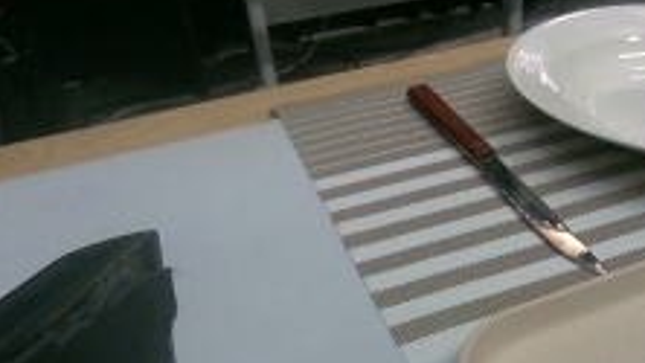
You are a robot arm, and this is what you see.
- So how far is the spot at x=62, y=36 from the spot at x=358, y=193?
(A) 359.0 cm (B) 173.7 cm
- B
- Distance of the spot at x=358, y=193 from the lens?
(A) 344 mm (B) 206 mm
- A
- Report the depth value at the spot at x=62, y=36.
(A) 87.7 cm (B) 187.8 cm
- B
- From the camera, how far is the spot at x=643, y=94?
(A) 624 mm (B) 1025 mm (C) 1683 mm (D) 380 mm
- D
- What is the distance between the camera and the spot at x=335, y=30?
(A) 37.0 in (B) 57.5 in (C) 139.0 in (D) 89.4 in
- D
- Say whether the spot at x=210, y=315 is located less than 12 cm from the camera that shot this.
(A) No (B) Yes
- A
